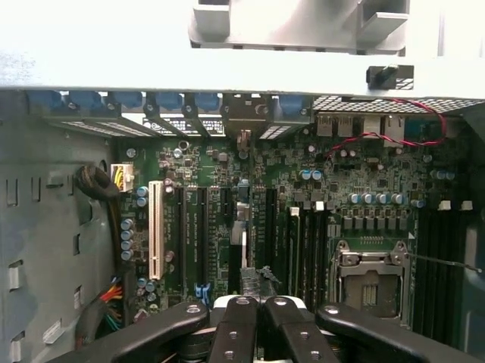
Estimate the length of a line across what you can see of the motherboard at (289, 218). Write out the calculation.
Actual size ≈ 27.3 cm
Opposite edges: (121, 214), (417, 222)
Size in the image = √((417 - 121)² + (222 - 214)²) = 296 px
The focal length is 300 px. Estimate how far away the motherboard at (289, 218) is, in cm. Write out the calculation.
Depth = focal length · actual size / size in the image = 300 · 27.3 / 296 = 27.7 cm
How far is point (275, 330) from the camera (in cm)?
9.2
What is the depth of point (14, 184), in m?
0.149
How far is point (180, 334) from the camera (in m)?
0.092
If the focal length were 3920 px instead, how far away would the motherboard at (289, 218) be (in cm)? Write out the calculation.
Depth = focal length · actual size / size in the image = 3920 · 27.3 / 296 = 361.5 cm
